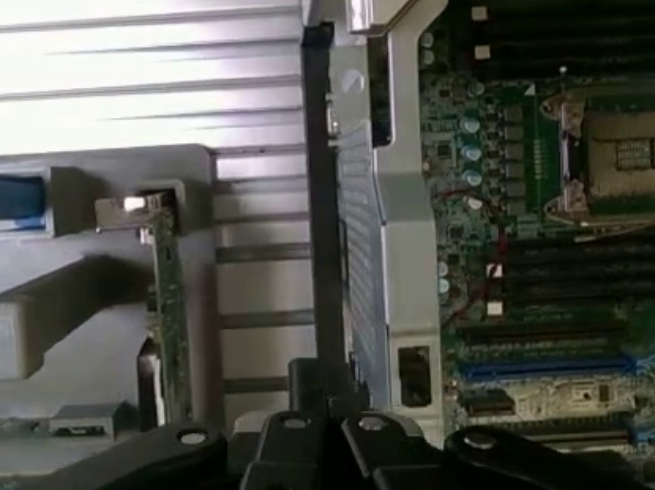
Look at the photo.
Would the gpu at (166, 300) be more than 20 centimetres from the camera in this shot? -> yes
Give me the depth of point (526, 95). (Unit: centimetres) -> 34.6 centimetres
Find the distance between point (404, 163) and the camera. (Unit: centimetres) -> 21.0 centimetres
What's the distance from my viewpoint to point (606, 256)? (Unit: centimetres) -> 35.7 centimetres
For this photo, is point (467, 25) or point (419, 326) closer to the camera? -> point (419, 326)
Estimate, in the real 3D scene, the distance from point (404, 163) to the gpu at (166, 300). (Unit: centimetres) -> 14.1 centimetres
